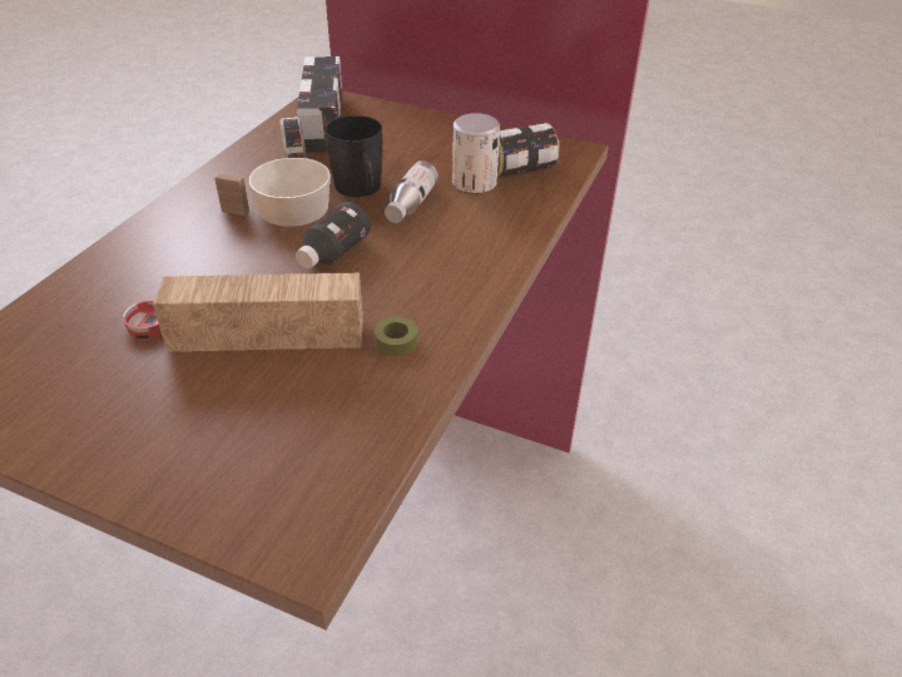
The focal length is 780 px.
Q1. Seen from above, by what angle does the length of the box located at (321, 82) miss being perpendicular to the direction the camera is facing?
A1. Approximately 86°.

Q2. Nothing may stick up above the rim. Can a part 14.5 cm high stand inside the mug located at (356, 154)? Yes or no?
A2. No.

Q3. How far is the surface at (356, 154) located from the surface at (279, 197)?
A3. Approximately 14.1 cm.

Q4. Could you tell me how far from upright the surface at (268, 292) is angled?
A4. Approximately 90°.

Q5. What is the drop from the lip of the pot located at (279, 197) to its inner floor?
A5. Approximately 5.2 cm.

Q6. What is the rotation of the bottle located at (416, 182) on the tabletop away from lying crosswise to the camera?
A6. Approximately 70°.

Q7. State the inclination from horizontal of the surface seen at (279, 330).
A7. Approximately 90°.

